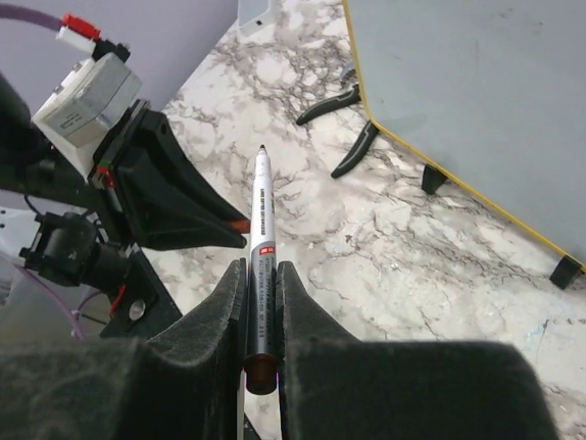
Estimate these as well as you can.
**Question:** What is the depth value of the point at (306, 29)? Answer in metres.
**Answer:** Around 0.637 m

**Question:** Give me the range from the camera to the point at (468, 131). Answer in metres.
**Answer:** Around 0.325 m

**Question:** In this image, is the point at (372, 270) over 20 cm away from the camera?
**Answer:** Yes

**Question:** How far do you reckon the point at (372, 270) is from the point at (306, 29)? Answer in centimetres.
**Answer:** Around 42.8 cm

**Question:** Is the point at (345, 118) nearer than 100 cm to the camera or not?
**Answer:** Yes

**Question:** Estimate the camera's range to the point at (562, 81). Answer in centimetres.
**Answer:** Around 22.6 cm

